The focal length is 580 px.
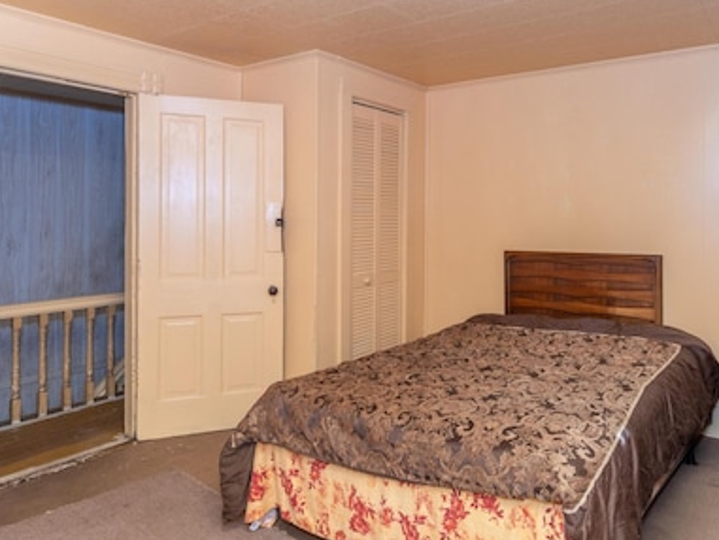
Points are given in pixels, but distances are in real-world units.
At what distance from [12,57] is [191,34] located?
92 centimetres

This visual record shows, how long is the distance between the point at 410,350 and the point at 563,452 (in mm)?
1417

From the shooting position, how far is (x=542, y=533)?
1.83 metres

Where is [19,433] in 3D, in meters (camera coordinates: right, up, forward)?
(-2.18, -1.04, 4.08)

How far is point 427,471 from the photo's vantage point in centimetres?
206

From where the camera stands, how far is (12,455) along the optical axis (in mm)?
3699

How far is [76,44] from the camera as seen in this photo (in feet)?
11.0

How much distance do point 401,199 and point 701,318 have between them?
7.39ft

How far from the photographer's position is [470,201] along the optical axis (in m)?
4.47

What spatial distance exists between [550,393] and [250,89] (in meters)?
2.99

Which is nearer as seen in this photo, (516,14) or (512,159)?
(516,14)

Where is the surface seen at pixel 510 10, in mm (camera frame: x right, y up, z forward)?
(785, 1345, 2847)

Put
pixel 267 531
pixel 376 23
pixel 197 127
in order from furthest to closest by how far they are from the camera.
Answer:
pixel 197 127 > pixel 376 23 > pixel 267 531

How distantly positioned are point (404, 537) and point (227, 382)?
207 centimetres

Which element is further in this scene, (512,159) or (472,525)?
(512,159)

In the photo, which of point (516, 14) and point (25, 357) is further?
point (25, 357)

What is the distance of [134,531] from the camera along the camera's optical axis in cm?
272

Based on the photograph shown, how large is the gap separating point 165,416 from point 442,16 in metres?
2.94

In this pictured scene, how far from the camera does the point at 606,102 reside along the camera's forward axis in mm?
3730

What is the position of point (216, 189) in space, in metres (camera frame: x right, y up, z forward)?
(-0.91, 0.53, 3.82)

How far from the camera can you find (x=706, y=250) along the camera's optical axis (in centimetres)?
343

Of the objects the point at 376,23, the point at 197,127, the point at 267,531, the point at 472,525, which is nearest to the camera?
the point at 472,525

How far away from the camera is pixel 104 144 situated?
471cm
